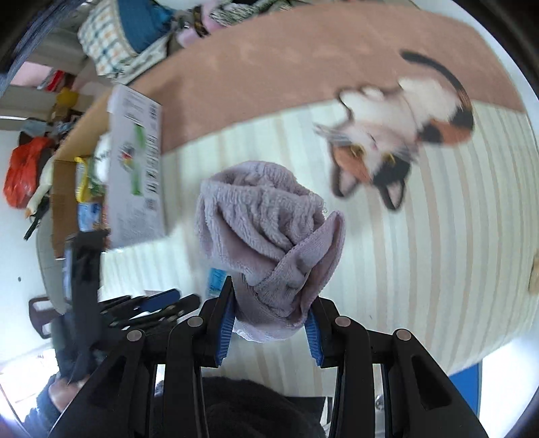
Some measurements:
Query: Now find how far the cardboard box at column 135, row 168 is from the lilac towel at column 266, row 226. Report lengths in cm. A rough figure will do.
Result: 27
Query: Does the width of the lilac towel exceed 10 cm?
Result: no
Query: Pick the nearer of the cardboard box and the lilac towel.
Result: lilac towel
